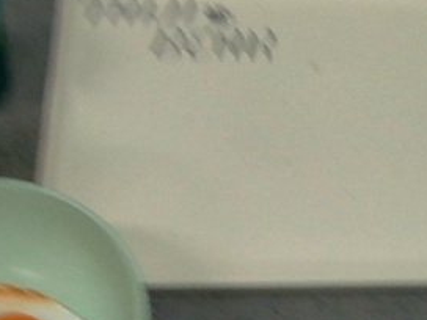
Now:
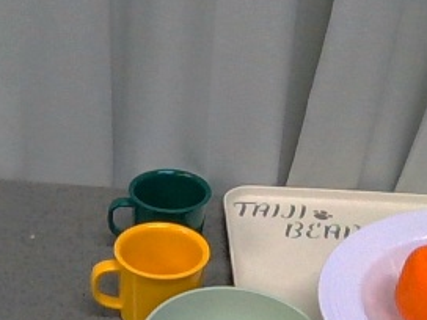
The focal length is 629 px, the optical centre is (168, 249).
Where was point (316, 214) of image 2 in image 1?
[207, 11]
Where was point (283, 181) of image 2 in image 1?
out of view
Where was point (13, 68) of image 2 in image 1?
out of view
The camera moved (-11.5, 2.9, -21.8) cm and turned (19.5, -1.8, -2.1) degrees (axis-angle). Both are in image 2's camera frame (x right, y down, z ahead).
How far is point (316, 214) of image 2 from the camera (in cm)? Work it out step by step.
In image 1: (207, 11)
Lens distortion: small
Without the rotation = (207, 11) rotated by (-19.5, 1.8, 2.1) degrees = (228, 237)
Disparity in x = 228 - 316 = -88 px
Pixels from centre = 228 - 168 = 60 px
Depth = (focal length * move right - pixels from centre * move ahead) / disparity = (629 * (-11.5) - 60 * (-21.8)) / (-88) = (-7233.5 - (-1308)) / (-88) = -5925.5 / (-88) = 67.3 cm
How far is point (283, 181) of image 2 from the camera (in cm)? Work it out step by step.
In image 1: out of view, so can't triangulate
Depth by eye: about 71.5 cm
